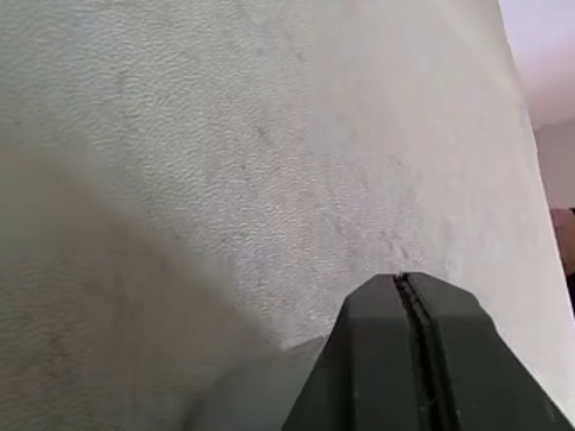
Which is farther out, the point at (295, 102) or the point at (361, 374)?
A) the point at (295, 102)
B) the point at (361, 374)
-> A)
Figure out whether the point at (92, 90) or the point at (306, 38) is nearer the camera.
A) the point at (92, 90)
B) the point at (306, 38)
-> A)
Which one is less deep in the scene, the point at (159, 166) or the point at (264, 215)?
A) the point at (159, 166)
B) the point at (264, 215)
-> A)
what is distance of the point at (139, 188) to the camera
A) 15.6cm
B) 10.3cm
C) 23.8cm
-> B)
Roughly how far is the point at (92, 90) from the point at (264, 215) in the actual scene?
A) 1.1cm
B) 2.2cm
C) 4.4cm
-> C)
how far is the point at (306, 38) from the point at (295, 102) in real life
A) 0.5cm
B) 1.2cm
C) 2.5cm
D) 5.6cm
-> C)
The point at (159, 166) is how far from the point at (361, 374)?
A) 7.7cm
B) 5.5cm
-> B)
